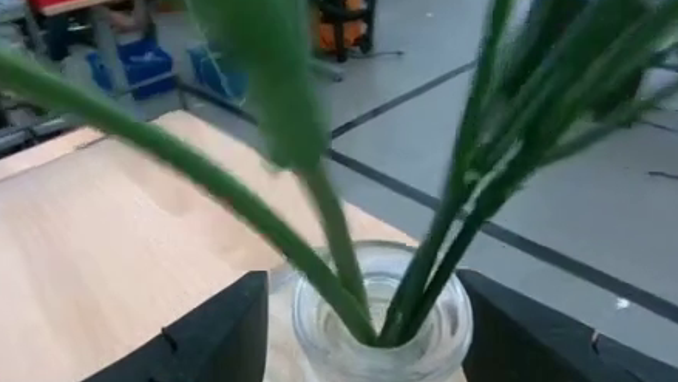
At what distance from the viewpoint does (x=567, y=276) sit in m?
1.416

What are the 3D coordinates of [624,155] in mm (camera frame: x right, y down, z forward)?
(1013, -125, 1845)

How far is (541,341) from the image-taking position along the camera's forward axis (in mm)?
72

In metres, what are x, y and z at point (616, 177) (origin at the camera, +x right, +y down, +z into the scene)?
(0.939, -0.046, 1.755)

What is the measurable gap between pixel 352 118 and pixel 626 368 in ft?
6.934

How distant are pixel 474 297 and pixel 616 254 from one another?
62.90 inches

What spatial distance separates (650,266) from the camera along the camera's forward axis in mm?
1442

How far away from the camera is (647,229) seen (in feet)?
5.101

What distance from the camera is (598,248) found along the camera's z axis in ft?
4.937

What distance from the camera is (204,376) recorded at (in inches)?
2.47

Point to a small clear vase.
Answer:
(377, 341)

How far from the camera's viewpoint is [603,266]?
4.747 feet

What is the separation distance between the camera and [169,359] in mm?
65
